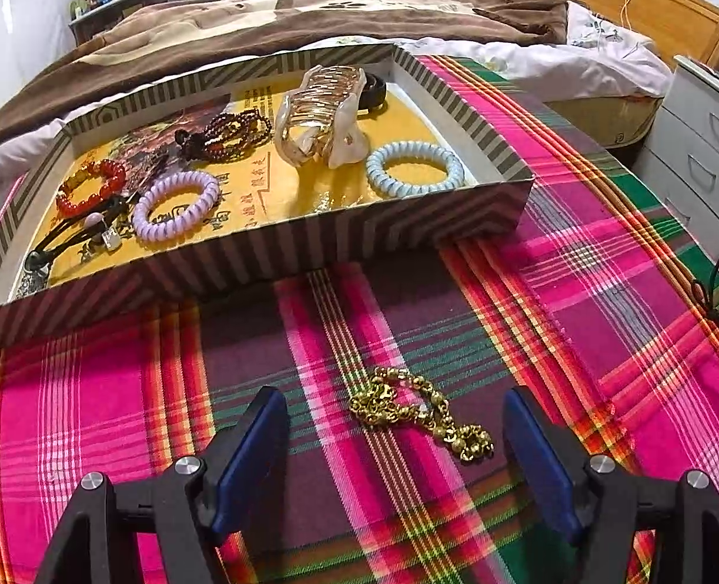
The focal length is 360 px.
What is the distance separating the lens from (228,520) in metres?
0.07

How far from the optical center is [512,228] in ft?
0.56

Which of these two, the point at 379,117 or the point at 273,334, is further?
the point at 379,117

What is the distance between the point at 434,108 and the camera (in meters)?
0.23

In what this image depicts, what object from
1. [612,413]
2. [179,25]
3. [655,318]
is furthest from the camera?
[179,25]

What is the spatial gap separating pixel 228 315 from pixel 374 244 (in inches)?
2.74

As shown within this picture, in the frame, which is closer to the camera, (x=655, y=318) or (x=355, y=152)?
(x=655, y=318)

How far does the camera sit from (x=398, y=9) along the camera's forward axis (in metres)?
0.76

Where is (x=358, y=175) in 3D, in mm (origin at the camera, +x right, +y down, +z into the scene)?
(-1, -65, 196)

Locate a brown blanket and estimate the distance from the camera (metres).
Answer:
(314,13), 0.711 metres

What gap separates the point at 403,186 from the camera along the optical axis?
17.8 centimetres

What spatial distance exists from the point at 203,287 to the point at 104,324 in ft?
0.20

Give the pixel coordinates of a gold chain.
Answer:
[422,413]

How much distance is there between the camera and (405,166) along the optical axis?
201mm

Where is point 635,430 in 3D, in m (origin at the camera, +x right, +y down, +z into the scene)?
(0.111, 0.058, 0.108)

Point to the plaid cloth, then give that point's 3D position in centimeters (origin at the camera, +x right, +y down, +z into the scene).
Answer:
(578,295), at (10.4, 0.2, 14.9)

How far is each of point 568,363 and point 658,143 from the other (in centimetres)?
99.7

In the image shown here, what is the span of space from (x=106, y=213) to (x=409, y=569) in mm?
232

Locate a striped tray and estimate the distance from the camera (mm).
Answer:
[284, 251], 142 mm

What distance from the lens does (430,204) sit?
14.1 centimetres

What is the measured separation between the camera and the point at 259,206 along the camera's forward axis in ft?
0.60
